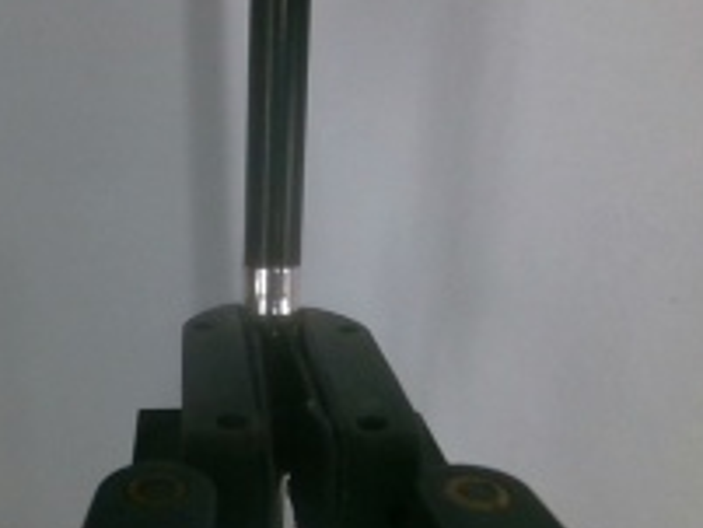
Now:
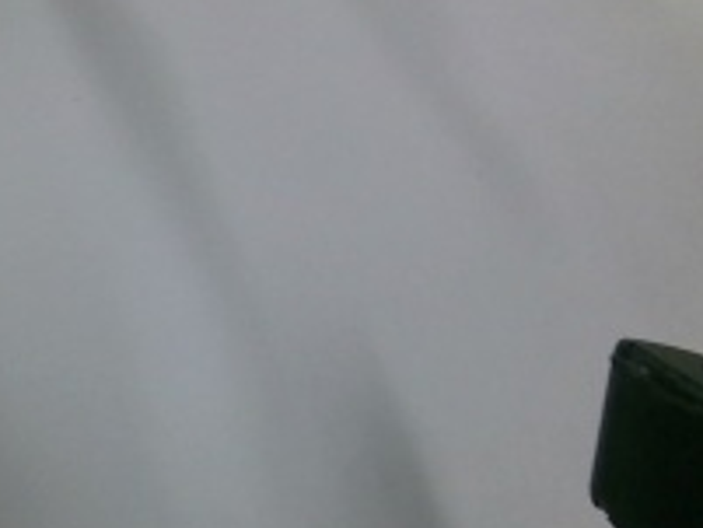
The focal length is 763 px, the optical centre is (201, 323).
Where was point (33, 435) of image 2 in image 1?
[85, 446]
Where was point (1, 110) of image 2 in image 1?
[109, 50]
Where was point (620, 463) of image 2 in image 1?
on the gripper
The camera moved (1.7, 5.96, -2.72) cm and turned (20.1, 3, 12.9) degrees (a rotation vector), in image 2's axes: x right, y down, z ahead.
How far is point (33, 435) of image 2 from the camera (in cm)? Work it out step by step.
Same point in image 1: (85, 446)
Lens distortion: small
Without the rotation = (85, 446) rotated by (-20.1, -3, -12.9) degrees = (93, 784)
Parallax in y = 784 - 435 = 349 px
Pixels from centre = 784 - 323 = 461 px
Depth = (focal length · move down - pixels from centre · move ahead) / parallax = (763 · 5.96 - 461 · (-2.72)) / 349 = (4547.48 - (-1253.92)) / 349 = 5801.4 / 349 = 16.6 cm
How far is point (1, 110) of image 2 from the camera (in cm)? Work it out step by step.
Same point in image 1: (109, 50)
Lens distortion: small
Without the rotation = (109, 50) rotated by (-20.1, -3, -12.9) degrees = (47, 355)
Parallax in y = 355 - 110 = 245 px
Pixels from centre = 355 - 323 = 32 px
Depth = (focal length · move down - pixels from centre · move ahead) / parallax = (763 · 5.96 - 32 · (-2.72)) / 245 = (4547.48 - (-87.04)) / 245 = 4634.52 / 245 = 18.9 cm
